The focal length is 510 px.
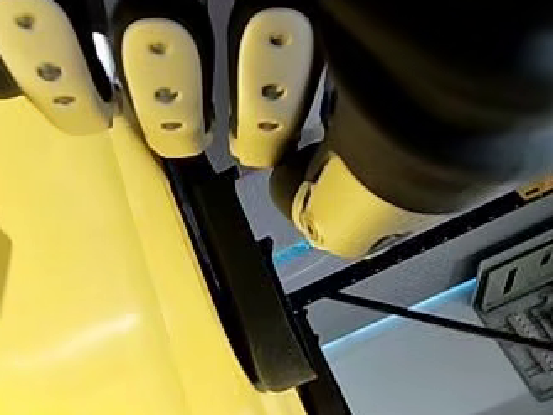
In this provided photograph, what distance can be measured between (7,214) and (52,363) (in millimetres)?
41

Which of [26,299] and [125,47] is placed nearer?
[125,47]

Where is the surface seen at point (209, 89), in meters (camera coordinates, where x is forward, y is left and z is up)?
(0.101, 0.013, 0.024)

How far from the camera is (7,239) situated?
12.6 cm

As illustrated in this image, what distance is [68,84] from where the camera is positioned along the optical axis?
9.8 centimetres

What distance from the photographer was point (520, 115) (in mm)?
62

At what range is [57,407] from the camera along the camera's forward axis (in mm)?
116

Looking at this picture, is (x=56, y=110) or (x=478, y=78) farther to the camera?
(x=56, y=110)

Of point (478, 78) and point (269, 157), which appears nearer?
point (478, 78)

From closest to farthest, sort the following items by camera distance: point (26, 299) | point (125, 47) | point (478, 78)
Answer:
1. point (478, 78)
2. point (125, 47)
3. point (26, 299)

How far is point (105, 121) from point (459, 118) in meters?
0.08

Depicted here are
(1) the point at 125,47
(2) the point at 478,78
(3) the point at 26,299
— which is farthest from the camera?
(3) the point at 26,299

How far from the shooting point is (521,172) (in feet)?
0.23

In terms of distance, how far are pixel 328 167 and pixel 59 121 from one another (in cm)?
6.0

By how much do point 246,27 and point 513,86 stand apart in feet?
0.14

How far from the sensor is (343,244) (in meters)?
0.11

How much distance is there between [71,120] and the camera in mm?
108

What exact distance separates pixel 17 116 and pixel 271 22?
0.11 metres

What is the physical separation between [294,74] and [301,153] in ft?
0.07

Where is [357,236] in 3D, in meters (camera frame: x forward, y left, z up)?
(0.101, -0.016, -0.006)

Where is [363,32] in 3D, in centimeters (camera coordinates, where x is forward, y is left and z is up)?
(6.2, -1.1, 2.1)

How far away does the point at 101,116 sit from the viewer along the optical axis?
4.28 inches

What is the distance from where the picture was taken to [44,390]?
0.11 meters
